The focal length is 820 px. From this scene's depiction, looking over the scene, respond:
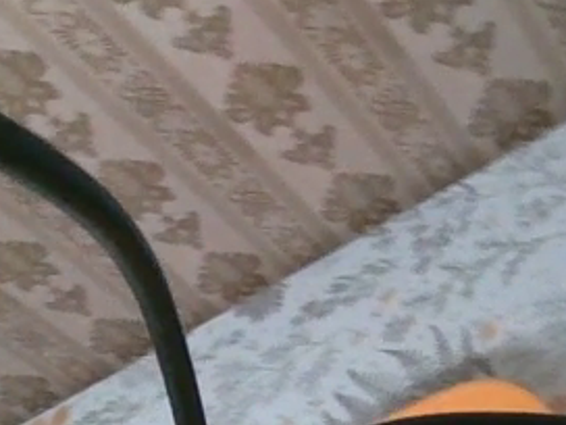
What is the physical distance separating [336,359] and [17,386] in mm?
386

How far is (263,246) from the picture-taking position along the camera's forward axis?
73.7 centimetres

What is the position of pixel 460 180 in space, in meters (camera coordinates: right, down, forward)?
(0.149, -0.027, 0.708)

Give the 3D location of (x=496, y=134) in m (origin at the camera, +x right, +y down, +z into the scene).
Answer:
(0.170, -0.063, 0.678)

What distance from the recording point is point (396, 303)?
0.648m

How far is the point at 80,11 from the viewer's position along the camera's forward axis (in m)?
0.570

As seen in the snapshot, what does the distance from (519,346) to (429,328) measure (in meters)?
0.073

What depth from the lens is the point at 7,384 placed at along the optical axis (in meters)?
0.840

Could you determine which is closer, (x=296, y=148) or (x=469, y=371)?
(x=469, y=371)

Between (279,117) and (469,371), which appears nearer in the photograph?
(469,371)

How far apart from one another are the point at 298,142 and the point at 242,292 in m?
0.178

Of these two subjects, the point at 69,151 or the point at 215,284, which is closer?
the point at 69,151

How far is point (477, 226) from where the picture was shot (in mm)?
644

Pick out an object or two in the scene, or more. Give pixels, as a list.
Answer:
- thin black cable (32,153)

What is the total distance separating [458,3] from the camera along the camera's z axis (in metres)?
0.598

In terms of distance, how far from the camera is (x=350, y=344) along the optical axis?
0.649 metres

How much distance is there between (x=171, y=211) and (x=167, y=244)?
1.53 inches

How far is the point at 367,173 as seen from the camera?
692 mm
